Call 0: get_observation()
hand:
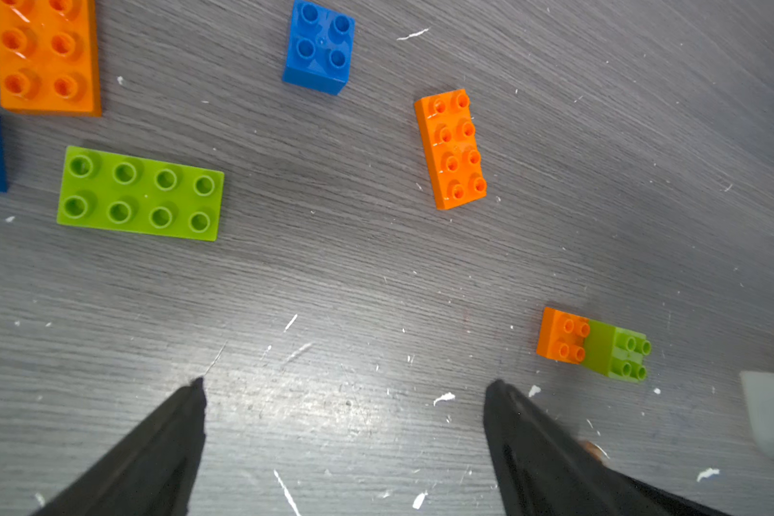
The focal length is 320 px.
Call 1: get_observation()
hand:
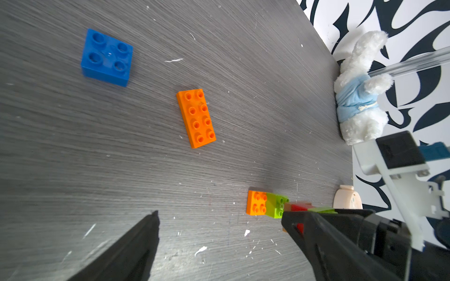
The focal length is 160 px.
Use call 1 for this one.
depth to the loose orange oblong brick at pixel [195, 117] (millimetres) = 187
